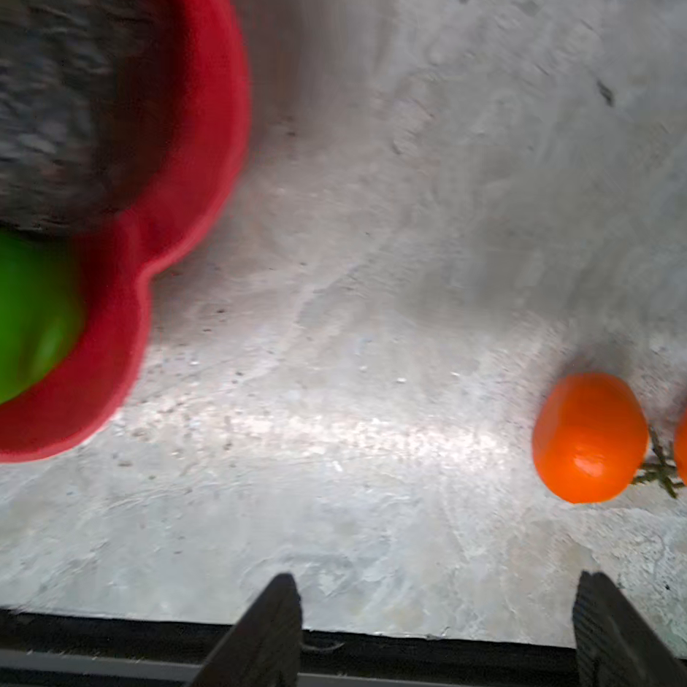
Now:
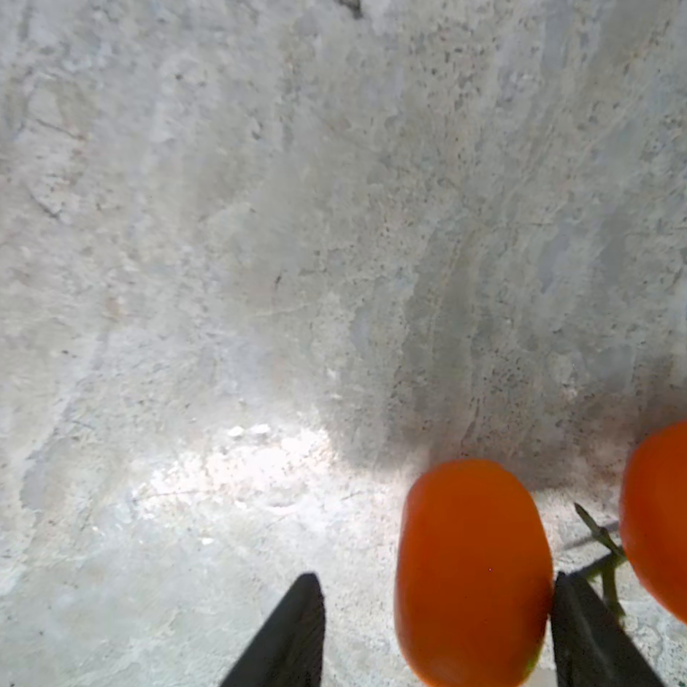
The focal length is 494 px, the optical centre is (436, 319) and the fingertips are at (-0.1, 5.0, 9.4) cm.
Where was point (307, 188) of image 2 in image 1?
[546, 186]
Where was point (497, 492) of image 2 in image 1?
[618, 392]
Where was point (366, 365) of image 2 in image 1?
[542, 301]
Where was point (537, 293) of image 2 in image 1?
[656, 291]
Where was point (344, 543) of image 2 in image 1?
[486, 413]
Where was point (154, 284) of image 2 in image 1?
[438, 211]
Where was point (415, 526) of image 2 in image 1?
[561, 400]
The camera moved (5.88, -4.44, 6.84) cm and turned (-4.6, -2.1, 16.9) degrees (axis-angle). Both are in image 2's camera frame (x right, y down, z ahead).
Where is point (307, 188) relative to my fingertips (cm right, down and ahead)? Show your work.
Same point in image 1: (546, 186)
Lens distortion: small
Without the rotation = (546, 186) rotated by (4.6, 2.1, -16.9) degrees = (517, 112)
Disparity in x = 517 - 307 = 210 px
Pixels from centre = 517 - 436 = 81 px
Depth = (focal length × move right - pixels from centre × move ahead) / disparity = (494 × 5.88 - 81 × 6.84) / 210 = (2904.72 - 554.04) / 210 = 2350.68 / 210 = 11.2 cm
Right of the camera ≈ -2.9 cm
Down from the camera ≈ -2.8 cm
Offset = (right, down, depth) - fingertips = (-2.9, -2.8, 11.2) - (-0.1, 5.0, 9.4) = (-2.8, -7.8, 1.8) cm
Between the fingers? no
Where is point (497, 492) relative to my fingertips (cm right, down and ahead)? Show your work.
Same point in image 1: (618, 392)
Lens distortion: small
Without the rotation = (618, 392) rotated by (4.6, 2.1, -16.9) degrees = (646, 294)
Disparity in y = 294 - 492 = -198 px
Pixels from centre = 294 - 319 = -25 px
Depth = (focal length × move down - pixels from centre × move ahead) / disparity = (494 × (-4.44) - (-25) × 6.84) / (-198) = (-2193.36 - (-171)) / (-198) = -2022.36 / (-198) = 10.2 cm
Right of the camera ≈ 1.3 cm
Down from the camera ≈ 3.3 cm
Offset = (right, down, depth) - fingertips = (1.3, 3.3, 10.2) - (-0.1, 5.0, 9.4) = (1.4, -1.7, 0.8) cm
Between the fingers? maybe
